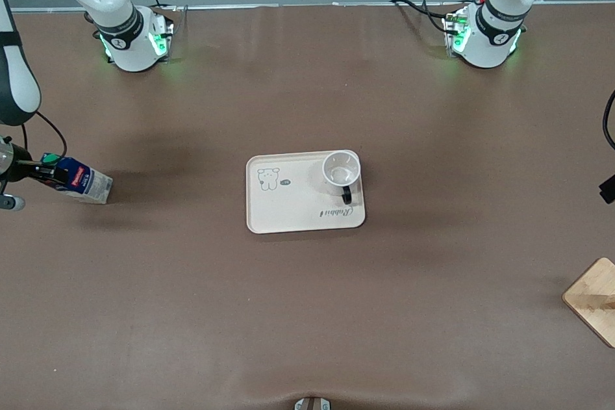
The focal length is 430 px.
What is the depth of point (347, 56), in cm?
127.6
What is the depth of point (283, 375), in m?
0.976
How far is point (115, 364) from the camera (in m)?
0.999
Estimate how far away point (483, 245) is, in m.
1.079
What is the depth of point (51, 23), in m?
1.361
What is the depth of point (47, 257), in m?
1.094
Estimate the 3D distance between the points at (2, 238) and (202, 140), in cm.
57.3
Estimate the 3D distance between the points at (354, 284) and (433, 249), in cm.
21.8
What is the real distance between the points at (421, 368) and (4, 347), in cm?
97.9
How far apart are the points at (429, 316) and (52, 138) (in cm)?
112.6
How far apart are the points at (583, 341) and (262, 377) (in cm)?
74.8
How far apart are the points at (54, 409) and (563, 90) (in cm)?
155.2
